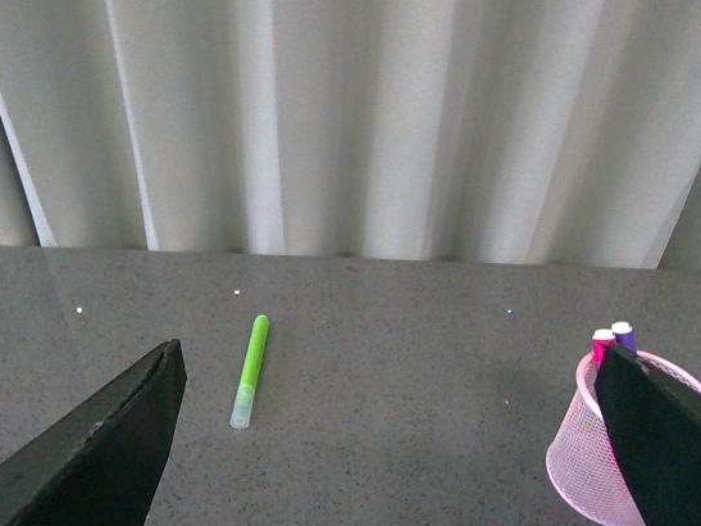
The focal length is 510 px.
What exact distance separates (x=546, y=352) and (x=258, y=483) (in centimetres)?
31.6

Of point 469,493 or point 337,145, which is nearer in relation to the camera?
point 469,493

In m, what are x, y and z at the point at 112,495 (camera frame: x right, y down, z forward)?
(-0.035, 0.034, 0.074)

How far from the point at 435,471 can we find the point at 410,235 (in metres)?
0.311

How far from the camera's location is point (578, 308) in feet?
1.954

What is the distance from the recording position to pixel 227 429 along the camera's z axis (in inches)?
16.71

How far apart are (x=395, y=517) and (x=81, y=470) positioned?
1.141 feet

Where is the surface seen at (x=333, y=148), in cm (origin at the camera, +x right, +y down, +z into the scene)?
(-1.9, -13.3, 59.2)

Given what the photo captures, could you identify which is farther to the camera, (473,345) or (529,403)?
(473,345)

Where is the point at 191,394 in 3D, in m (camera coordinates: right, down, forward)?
(-0.141, 0.117, 0.453)

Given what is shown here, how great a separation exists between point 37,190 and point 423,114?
0.453m

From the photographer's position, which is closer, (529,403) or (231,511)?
(231,511)

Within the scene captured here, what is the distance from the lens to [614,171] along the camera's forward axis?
62.6 cm

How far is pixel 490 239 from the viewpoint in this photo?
668mm

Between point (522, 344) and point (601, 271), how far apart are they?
0.211 m

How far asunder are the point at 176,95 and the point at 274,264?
22.6cm

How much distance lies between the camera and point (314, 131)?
57.1 cm

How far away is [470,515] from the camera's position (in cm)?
37.6

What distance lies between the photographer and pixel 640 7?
0.522 meters

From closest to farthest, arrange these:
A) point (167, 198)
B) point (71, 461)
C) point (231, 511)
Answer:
point (71, 461)
point (231, 511)
point (167, 198)

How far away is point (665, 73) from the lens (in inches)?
21.74

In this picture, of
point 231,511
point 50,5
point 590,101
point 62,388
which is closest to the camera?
point 231,511

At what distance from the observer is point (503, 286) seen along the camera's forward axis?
625 millimetres
